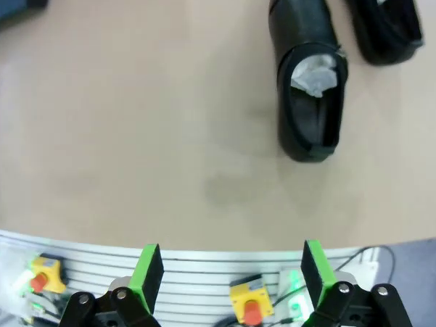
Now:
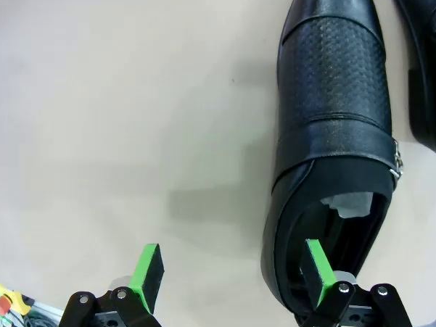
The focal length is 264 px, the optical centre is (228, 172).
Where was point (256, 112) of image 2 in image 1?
[261, 54]
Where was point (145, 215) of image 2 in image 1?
[194, 129]
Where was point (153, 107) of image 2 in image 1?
[198, 56]
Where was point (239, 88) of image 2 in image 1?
[248, 41]
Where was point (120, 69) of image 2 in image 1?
[175, 36]
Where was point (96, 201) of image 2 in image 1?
[157, 125]
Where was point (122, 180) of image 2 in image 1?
[178, 105]
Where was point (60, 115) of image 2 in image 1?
[131, 68]
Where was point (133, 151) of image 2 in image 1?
[185, 85]
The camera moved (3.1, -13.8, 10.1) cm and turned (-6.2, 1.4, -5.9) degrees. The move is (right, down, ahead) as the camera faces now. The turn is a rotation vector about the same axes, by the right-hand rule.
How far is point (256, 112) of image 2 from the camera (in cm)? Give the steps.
Same point in image 1: (261, 54)
Lens distortion: too large to triangulate
Depth ≈ 20.6 cm
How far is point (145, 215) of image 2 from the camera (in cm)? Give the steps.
Same point in image 1: (194, 129)
Lens distortion: small
With the camera's turn undone = (194, 129) rotated by (6.2, -1.4, 5.9) degrees = (193, 95)
Shift in y = 95 − 215 = -120 px
Pixels from centre = 95 − 172 = -77 px
Depth = (focal length × move down − pixels from centre × move ahead) ÷ shift = (264 × (-13.8) − (-77) × 10.1) ÷ (-120) = (-3643.2 − (-777.7)) ÷ (-120) = -2865.5 ÷ (-120) = 23.9 cm
